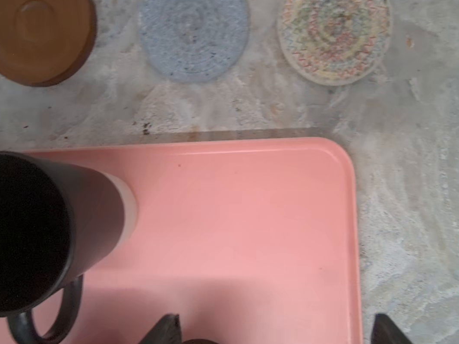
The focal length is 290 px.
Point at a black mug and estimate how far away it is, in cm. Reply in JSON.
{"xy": [14, 198], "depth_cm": 21.4}
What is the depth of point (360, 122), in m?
0.275
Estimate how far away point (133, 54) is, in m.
0.279
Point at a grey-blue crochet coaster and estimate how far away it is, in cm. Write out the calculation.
Pixel: (193, 10)
Edges: (140, 20), (248, 20)
Size in the image = 248 - 140 = 108 px
Physical size ~ 10.2 cm
Depth = focal length * physical size / size in the image = 290 * 10.2 / 108 = 27.4 cm
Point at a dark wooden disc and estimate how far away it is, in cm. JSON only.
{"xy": [35, 15], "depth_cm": 27.4}
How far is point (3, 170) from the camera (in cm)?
18.7
